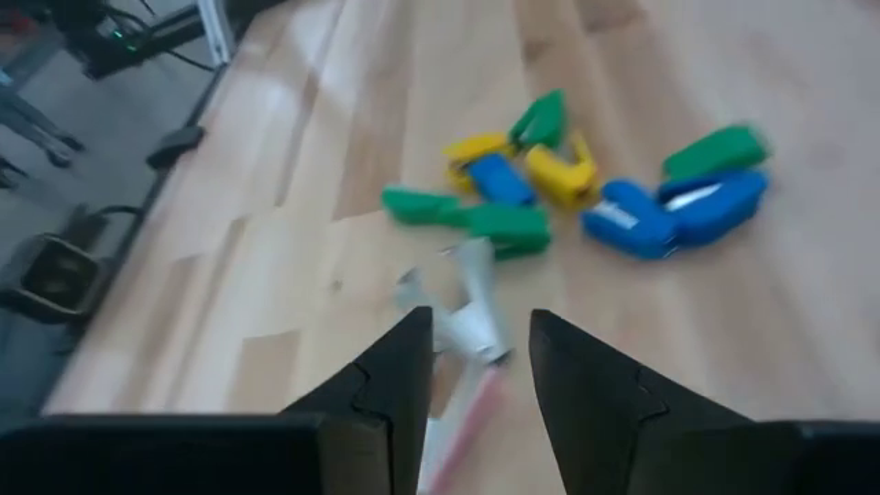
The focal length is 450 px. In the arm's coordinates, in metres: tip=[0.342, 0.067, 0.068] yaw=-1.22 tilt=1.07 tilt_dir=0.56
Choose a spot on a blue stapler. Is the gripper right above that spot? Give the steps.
Blue stapler: pixel (627, 220)
Spot straight below the gripper: (544, 424)
Offset right in the picture ≈ 0.049 m
Offset up in the picture ≈ 0.076 m
Picture right, in the arm's axes = (cos(yaw), sin(yaw)) = (cos(-1.22), sin(-1.22)) = (0.344, -0.939)
Picture up, in the arm's axes = (-sin(yaw), cos(yaw)) = (0.939, 0.344)
Move = offset right · picture right + offset up · picture up = 0.049 · (0.344, -0.939) + 0.076 · (0.939, 0.344) = (0.088, -0.020) m
Goal = tip + move = (0.342, 0.067) + (0.088, -0.020) = (0.430, 0.047) m
Distance to move = √(0.088² + (-0.020)²) = 0.090 m
Lined up (within 0.02 m)? 0.090 ≥ 0.02, so no
